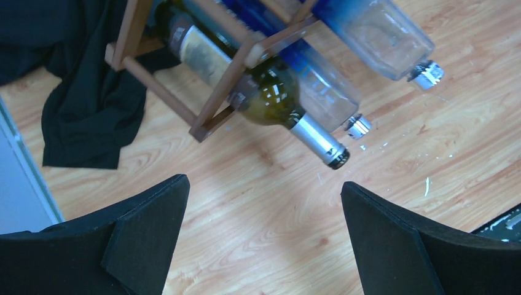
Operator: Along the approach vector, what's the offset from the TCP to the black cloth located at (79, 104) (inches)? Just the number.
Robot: 7.9
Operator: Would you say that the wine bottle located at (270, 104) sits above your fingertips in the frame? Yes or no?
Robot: Yes
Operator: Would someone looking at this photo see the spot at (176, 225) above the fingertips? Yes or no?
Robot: No
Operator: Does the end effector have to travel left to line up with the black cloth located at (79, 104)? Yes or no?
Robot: Yes
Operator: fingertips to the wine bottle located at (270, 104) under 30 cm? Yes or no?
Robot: Yes
